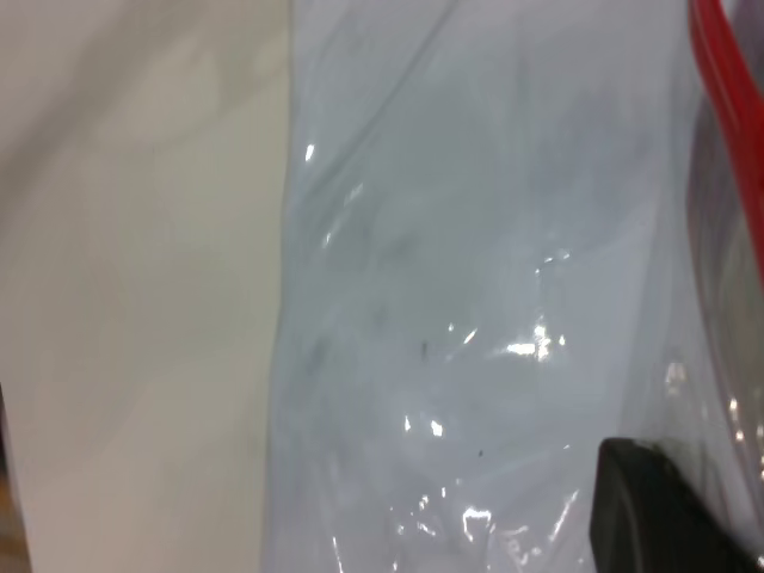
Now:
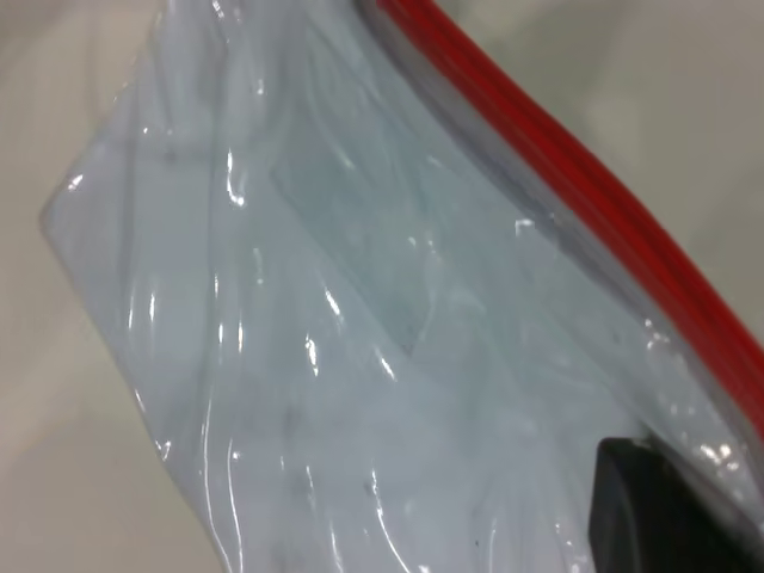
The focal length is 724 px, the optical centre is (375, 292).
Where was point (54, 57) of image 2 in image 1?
[137, 125]
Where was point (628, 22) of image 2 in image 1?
out of view
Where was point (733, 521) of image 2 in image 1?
on the gripper
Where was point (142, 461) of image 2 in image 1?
[244, 469]
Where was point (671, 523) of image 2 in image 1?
on the gripper
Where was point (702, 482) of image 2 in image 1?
on the gripper
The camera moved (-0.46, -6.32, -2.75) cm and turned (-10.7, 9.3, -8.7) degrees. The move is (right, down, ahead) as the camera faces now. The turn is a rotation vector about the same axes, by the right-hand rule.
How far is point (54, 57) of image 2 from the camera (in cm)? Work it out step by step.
Match in image 1: (137, 125)
Lens distortion: small
Corrected for the turn = (137, 125) rotated by (10.7, -9.3, 8.7) degrees = (19, -93)
Shift in y = -93 - 57 = -150 px
Pixels from centre = -93 - 292 = -385 px
Depth = (focal length * move down - pixels from centre * move ahead) / shift = (724 * (-6.32) - (-385) * (-2.75)) / (-150) = (-4575.68 - 1058.75) / (-150) = -5634.43 / (-150) = 37.6 cm
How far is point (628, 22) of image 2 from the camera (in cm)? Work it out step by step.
Match in image 1: out of view, so can't triangulate
Depth ~ 23.3 cm
